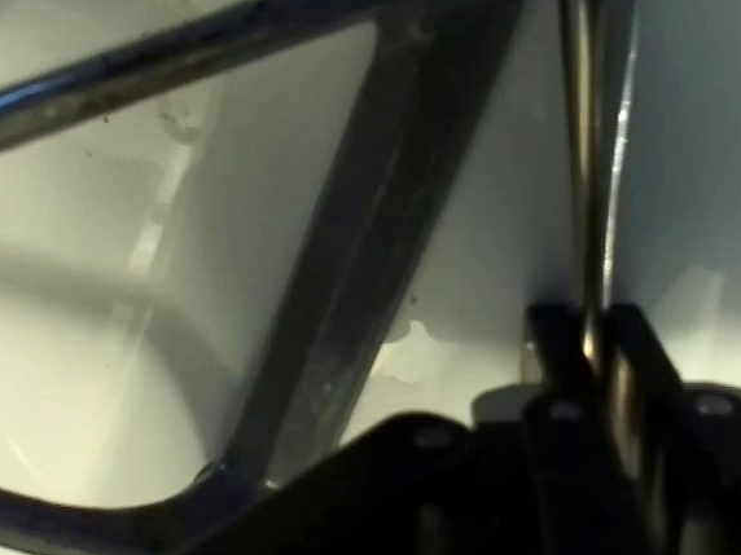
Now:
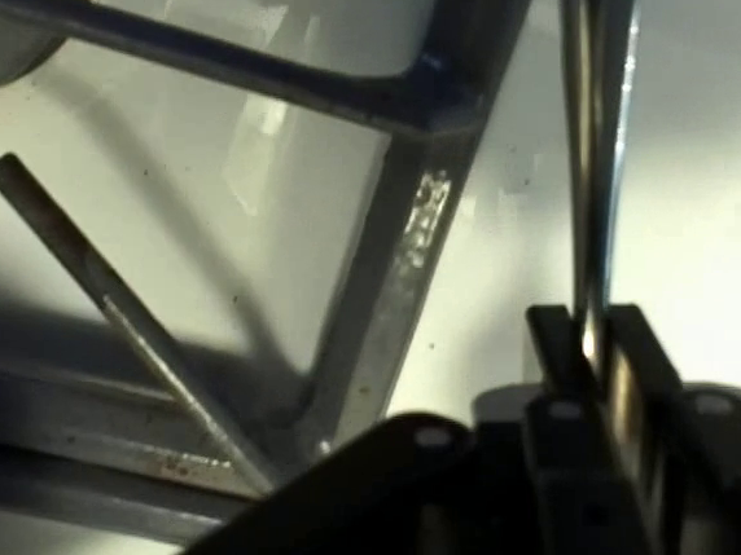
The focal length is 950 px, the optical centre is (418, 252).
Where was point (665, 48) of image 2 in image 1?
hidden
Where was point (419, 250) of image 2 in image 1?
out of view
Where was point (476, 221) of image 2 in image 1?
out of view
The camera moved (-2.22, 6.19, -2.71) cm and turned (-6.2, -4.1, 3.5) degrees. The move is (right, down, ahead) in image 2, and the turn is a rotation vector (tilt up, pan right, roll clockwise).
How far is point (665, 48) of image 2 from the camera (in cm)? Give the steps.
In image 1: hidden, so can't triangulate
Depth: about 20.7 cm
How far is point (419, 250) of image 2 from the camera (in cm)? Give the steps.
In image 1: out of view, so can't triangulate
Depth: about 22.0 cm
